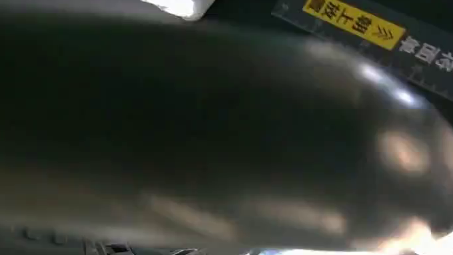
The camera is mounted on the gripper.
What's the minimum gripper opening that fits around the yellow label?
1 in

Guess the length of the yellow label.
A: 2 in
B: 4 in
B

